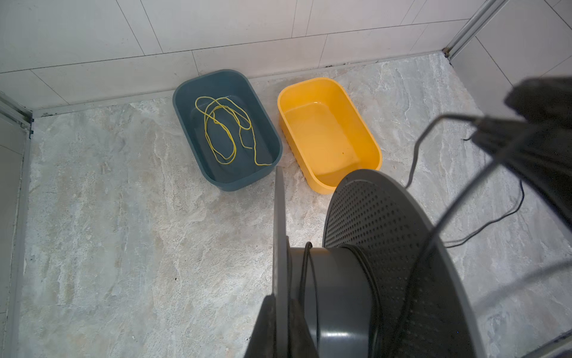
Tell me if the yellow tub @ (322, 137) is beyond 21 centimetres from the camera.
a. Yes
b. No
a
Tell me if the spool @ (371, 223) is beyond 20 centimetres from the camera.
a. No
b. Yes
a
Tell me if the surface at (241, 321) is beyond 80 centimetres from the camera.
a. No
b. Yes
a
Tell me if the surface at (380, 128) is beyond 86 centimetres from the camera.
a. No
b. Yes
a
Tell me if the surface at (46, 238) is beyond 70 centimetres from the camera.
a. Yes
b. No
b
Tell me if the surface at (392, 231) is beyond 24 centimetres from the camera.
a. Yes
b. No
b
